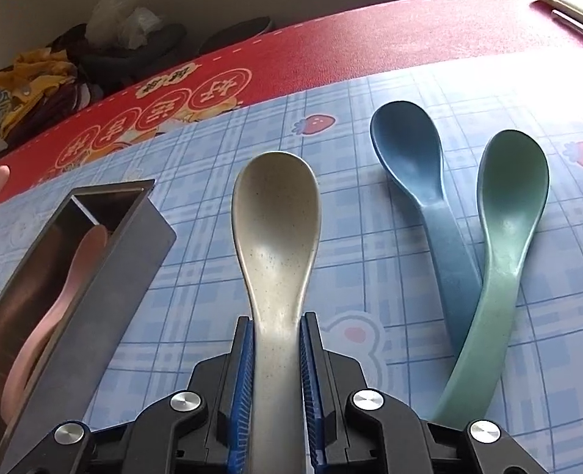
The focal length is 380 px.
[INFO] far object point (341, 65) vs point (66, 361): point (341, 65)
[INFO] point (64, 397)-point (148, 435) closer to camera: point (148, 435)
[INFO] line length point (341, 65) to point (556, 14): 0.242m
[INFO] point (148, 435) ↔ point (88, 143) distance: 0.444m
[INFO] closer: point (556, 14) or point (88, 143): point (556, 14)
